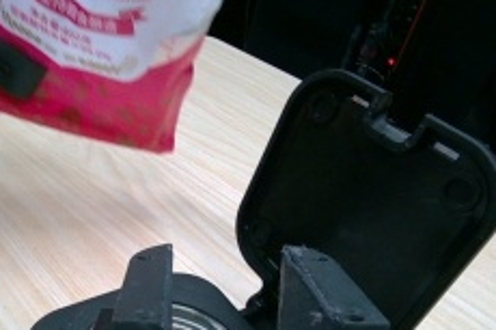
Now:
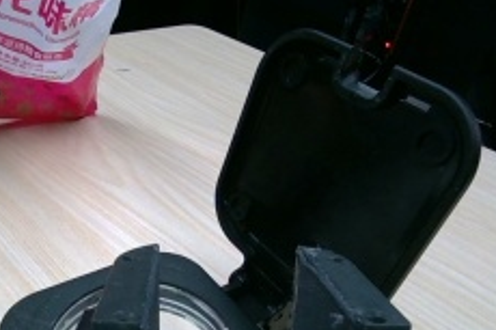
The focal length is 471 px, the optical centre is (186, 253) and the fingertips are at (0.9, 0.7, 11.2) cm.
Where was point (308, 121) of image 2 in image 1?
[335, 157]
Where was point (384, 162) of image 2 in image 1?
[410, 204]
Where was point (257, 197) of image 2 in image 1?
[278, 225]
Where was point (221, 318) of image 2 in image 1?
out of view
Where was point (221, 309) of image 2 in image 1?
out of view
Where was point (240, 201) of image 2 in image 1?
[261, 228]
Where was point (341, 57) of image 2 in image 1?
[373, 99]
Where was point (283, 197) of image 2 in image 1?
[305, 227]
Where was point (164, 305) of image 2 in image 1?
[183, 325]
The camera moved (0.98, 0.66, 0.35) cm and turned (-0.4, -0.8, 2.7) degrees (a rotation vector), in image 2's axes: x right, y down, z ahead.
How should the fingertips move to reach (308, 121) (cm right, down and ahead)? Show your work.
Same point in image 1: (335, 157)
Lens distortion: small
Without the rotation = (335, 157) rotated by (0.4, 0.8, -2.7) degrees = (338, 146)
Disparity in x = 338 - 308 = 30 px
Pixels from centre = 338 - 186 = 152 px
Depth = (focal length · move right - pixels from centre · move ahead) / disparity = (471 · 0.98 - 152 · 0.35) / 30 = (461.58 - 53.2) / 30 = 408.38 / 30 = 13.6 cm
Right of the camera = (x - centre x) · depth / focal length = (308 - 186) · 13.6 / 471 = 3.5 cm
Down from the camera = (y - centre y) · depth / focal length = (121 - 253) · 13.6 / 471 = -3.8 cm
Offset = (right, down, depth) - fingertips = (3.5, -3.8, 13.6) - (0.9, 0.7, 11.2) = (2.6, -4.5, 2.4) cm
If I closed now, would that point be between the fingertips? no
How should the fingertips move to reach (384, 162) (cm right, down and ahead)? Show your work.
Same point in image 1: (410, 204)
Lens distortion: small
Without the rotation = (410, 204) rotated by (0.4, 0.8, -2.7) degrees = (416, 190)
Disparity in x = 416 - 384 = 32 px
Pixels from centre = 416 - 186 = 230 px
Depth = (focal length · move right - pixels from centre · move ahead) / disparity = (471 · 0.98 - 230 · 0.35) / 32 = (461.58 - 80.5) / 32 = 381.08 / 32 = 11.9 cm
Right of the camera = (x - centre x) · depth / focal length = (384 - 186) · 11.9 / 471 = 5.0 cm
Down from the camera = (y - centre y) · depth / focal length = (162 - 253) · 11.9 / 471 = -2.3 cm
Offset = (right, down, depth) - fingertips = (5.0, -2.3, 11.9) - (0.9, 0.7, 11.2) = (4.1, -3.0, 0.7) cm
If I closed now, would that point be between the fingertips? no
